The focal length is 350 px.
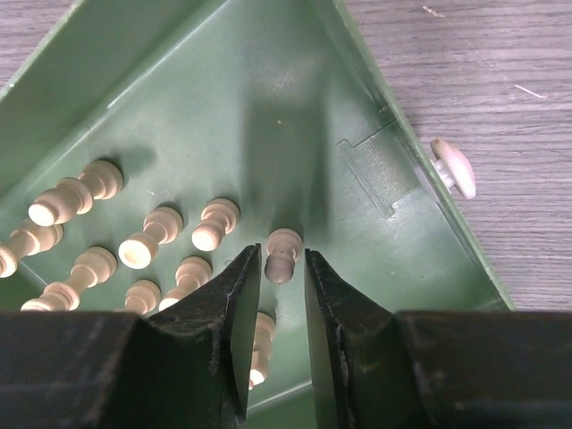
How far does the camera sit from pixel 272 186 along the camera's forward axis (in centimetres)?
15.1

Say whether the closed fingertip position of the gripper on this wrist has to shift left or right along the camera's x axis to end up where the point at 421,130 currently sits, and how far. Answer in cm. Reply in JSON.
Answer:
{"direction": "right", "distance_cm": 5.6}

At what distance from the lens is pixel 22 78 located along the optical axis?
0.278ft

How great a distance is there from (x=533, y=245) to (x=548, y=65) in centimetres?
7.4

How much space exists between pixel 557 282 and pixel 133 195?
7.82 inches

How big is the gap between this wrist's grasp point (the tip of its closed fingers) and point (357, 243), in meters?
0.036

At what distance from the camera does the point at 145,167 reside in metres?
0.153

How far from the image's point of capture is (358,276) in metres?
0.166

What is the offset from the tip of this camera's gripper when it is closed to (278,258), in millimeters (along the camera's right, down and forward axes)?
(-1, 0, -11)

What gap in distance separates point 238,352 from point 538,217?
0.137m

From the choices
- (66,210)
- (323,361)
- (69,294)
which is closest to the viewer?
(323,361)

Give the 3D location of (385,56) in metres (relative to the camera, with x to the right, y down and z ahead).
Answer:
(0.036, -0.058, 0.128)

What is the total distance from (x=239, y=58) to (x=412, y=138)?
85 mm

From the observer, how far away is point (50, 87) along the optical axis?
0.325 feet

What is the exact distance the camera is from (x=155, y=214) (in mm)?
154

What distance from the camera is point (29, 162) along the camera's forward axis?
0.472 feet

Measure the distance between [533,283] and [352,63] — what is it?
0.130m

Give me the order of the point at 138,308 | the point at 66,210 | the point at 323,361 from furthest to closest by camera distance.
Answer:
the point at 138,308, the point at 66,210, the point at 323,361

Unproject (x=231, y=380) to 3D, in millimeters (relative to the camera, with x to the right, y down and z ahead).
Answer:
(-13, 38, 79)

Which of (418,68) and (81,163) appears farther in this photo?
(81,163)

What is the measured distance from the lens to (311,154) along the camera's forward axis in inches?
5.67

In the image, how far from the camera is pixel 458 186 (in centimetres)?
10.4

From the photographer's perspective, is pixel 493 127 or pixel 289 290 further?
pixel 289 290

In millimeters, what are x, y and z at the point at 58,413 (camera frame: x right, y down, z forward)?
(-19, 16, 28)

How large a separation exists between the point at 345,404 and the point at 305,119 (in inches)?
4.09

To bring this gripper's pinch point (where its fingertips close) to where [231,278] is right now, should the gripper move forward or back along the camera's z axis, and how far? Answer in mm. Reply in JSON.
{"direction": "back", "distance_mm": 45}
